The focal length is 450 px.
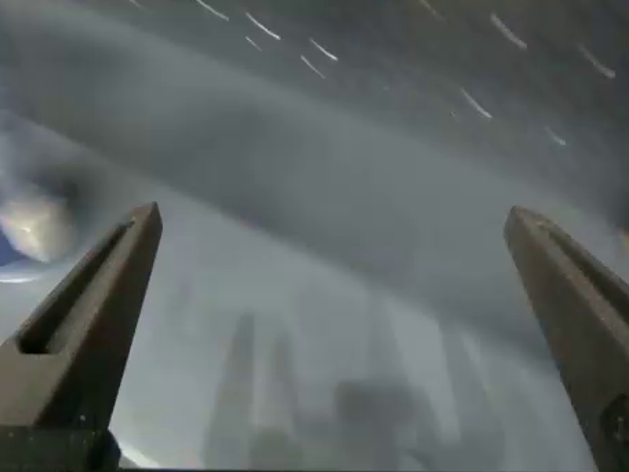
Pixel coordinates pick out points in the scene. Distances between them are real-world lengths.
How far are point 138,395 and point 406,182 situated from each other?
228 millimetres

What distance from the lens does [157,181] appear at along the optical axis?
311 mm

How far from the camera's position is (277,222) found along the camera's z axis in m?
0.300

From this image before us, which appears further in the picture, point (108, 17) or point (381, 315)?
point (108, 17)

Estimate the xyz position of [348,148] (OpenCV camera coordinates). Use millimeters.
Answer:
(26, -69, 354)

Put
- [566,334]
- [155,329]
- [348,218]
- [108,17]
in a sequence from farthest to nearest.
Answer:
[108,17]
[348,218]
[155,329]
[566,334]

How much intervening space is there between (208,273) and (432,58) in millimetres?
236

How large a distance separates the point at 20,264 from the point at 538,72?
0.358 m

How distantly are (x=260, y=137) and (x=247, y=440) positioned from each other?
224 mm

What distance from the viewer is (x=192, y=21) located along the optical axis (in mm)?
381

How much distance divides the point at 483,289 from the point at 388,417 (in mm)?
107

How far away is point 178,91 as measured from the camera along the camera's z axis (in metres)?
0.371

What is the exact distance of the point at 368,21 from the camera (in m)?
0.352

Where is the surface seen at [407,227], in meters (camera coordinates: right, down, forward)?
(0.064, -0.006, 0.311)

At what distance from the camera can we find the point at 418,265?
0.290m

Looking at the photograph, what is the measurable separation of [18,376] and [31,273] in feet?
0.704

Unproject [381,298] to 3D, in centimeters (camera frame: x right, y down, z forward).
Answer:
(4.0, 3.8, 27.2)

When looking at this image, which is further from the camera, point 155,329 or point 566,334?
point 155,329

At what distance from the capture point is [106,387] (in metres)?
0.088

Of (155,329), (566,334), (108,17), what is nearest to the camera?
(566,334)

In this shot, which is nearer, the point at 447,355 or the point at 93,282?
the point at 93,282

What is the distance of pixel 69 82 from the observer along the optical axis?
0.361 metres

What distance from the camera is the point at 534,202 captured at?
0.341m
